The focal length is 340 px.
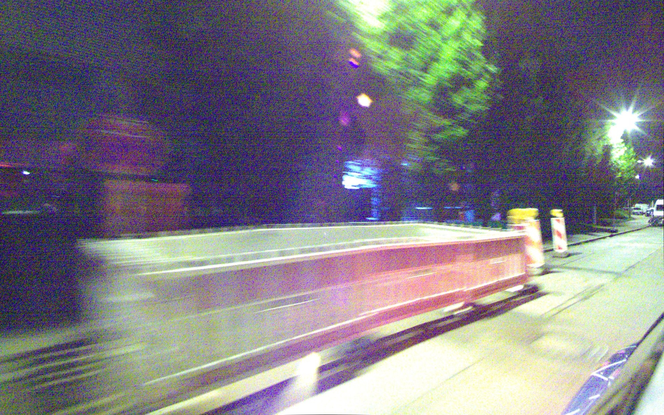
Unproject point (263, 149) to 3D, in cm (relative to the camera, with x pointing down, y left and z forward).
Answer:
(-115, 142, 755)

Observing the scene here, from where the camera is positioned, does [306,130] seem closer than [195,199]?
Yes

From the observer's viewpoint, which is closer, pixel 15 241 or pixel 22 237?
pixel 15 241

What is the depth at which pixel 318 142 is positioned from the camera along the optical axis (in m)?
7.83

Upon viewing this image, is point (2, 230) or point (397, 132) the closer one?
point (397, 132)

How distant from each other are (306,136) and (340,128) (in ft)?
3.32

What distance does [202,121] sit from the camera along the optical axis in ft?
28.3

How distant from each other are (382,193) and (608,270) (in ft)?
20.3

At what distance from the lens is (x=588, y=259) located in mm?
10265

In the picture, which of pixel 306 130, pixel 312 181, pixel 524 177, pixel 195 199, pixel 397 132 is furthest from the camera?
pixel 195 199

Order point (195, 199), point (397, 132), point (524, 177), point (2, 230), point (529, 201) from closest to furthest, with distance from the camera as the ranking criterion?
1. point (397, 132)
2. point (2, 230)
3. point (524, 177)
4. point (529, 201)
5. point (195, 199)

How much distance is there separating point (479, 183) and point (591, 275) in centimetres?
684

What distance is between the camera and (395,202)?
12.1 metres

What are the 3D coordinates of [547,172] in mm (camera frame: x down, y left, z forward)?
(-1421, -10345, 16150)

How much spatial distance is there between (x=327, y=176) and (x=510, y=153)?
912cm

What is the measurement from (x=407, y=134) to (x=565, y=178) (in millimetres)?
14352

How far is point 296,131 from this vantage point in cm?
753

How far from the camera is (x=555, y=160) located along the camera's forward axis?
16294 millimetres

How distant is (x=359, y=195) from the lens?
1208 cm

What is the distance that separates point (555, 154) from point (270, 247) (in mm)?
15866

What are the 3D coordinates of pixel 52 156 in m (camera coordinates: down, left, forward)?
(-4.15, 25.11, 31.35)

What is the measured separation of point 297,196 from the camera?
28.4 feet

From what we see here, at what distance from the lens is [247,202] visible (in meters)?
8.65
